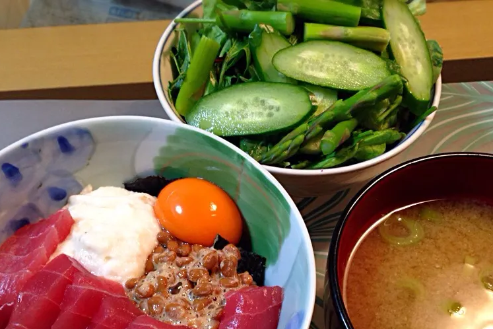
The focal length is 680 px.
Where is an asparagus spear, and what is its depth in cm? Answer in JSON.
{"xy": [331, 118], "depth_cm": 32.7}
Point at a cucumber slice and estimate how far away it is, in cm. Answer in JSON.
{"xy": [251, 109], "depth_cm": 33.7}
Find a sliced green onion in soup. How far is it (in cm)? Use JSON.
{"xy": [400, 230], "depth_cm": 29.4}
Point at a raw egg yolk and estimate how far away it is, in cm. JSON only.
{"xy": [198, 212], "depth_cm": 30.7}
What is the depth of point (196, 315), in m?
0.290
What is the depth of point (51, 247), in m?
0.297
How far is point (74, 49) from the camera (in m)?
0.414
